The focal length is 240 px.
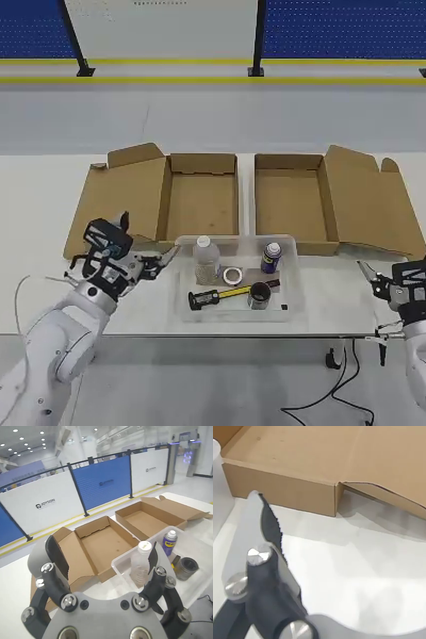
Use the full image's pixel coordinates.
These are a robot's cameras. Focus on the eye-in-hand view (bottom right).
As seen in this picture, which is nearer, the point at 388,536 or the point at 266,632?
the point at 266,632

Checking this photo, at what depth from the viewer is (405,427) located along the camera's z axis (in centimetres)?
34.5

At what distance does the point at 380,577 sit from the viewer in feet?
0.930

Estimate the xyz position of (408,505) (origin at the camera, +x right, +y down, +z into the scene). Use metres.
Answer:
(0.094, -0.027, 0.248)

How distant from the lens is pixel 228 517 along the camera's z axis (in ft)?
1.115

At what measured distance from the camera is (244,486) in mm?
323

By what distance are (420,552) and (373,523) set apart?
0.072 m

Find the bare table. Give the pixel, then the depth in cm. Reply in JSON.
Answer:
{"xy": [396, 570], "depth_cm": 28.5}

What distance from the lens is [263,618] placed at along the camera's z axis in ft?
0.261

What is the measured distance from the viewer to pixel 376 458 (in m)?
0.301

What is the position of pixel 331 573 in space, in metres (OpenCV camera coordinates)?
(0.015, 0.046, 0.292)

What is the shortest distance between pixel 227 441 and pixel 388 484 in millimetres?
277

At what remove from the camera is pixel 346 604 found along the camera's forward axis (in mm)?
275

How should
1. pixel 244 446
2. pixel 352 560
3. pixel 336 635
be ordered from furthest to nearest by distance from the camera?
pixel 244 446, pixel 352 560, pixel 336 635

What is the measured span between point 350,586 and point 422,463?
0.196m

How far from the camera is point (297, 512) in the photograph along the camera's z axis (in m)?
0.336

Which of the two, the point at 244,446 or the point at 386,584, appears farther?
the point at 244,446

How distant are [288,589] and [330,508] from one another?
226mm
